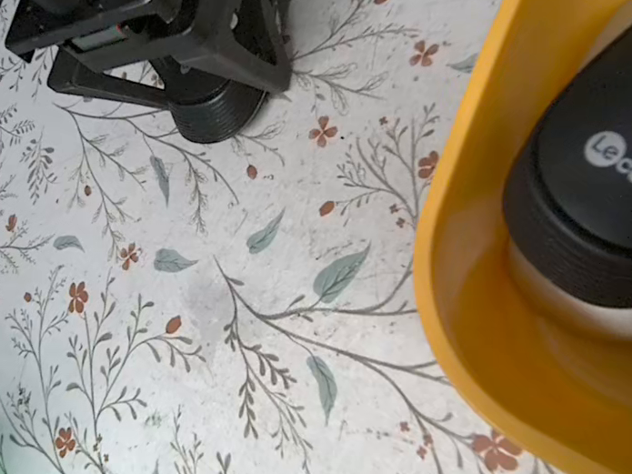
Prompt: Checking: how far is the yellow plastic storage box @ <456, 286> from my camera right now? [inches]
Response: 7.6

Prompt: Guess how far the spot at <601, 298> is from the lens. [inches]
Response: 7.2

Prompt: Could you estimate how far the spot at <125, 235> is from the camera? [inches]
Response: 13.8

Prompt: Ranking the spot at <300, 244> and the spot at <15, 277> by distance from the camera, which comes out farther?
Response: spot at <15, 277>

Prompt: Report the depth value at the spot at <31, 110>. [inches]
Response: 17.0

